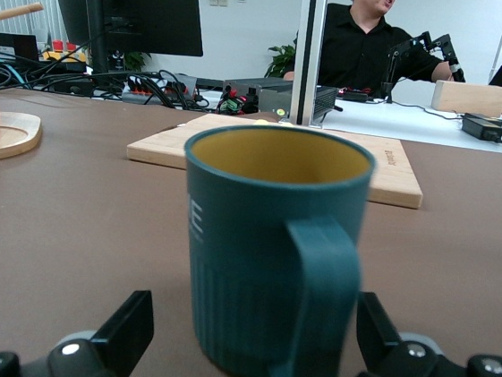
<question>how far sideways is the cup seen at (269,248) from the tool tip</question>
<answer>0.8 centimetres to the right.</answer>
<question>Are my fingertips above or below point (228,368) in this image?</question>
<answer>Above.</answer>
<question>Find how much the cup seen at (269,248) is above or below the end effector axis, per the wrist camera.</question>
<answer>4.3 centimetres up.</answer>
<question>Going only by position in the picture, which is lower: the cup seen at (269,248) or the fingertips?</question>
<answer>The fingertips.</answer>
